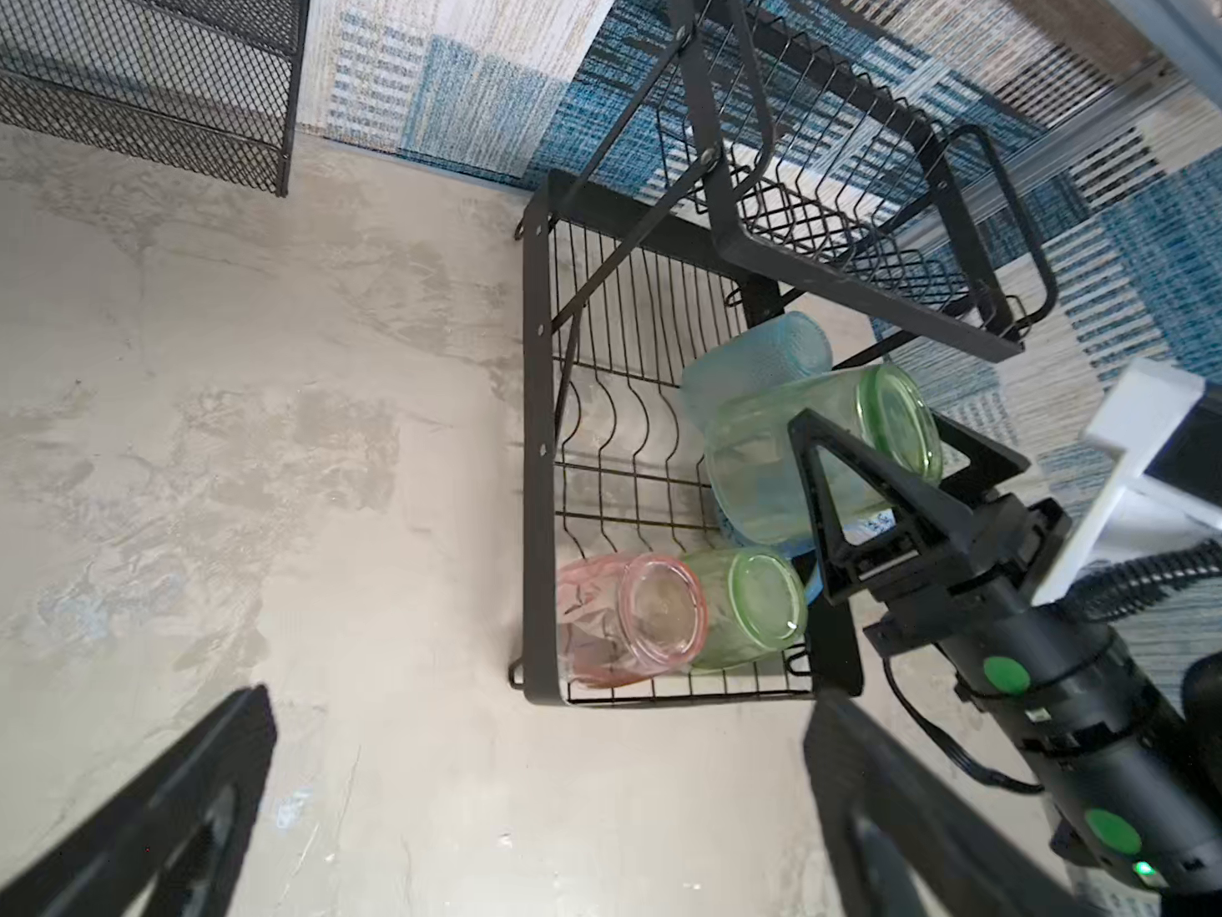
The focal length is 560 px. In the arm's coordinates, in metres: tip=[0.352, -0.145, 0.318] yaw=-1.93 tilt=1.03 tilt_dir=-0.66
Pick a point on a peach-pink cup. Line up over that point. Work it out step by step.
Peach-pink cup: pixel (635, 620)
Where the gripper would land: (316, 723)
Offset right in the image ~ 0.152 m
Offset up in the image ~ 0.048 m
Image right, in the arm's axes = (cos(yaw), sin(yaw)) = (cos(-1.93), sin(-1.93)) = (-0.352, -0.936)
Image up, in the arm's axes = (-sin(yaw), cos(yaw)) = (0.936, -0.352)
Move = offset right * image right + offset up * image up = 0.152 * (-0.352, -0.936) + 0.048 * (0.936, -0.352) = (-0.009, -0.159) m
Target = tip + move = (0.352, -0.145) + (-0.009, -0.159) = (0.343, -0.304) m
Length of the move = sqrt((-0.009)**2 + (-0.159)**2) = 0.159 m
Lined up to begin with (within 0.02 m)? 0.159 >= 0.02, so no
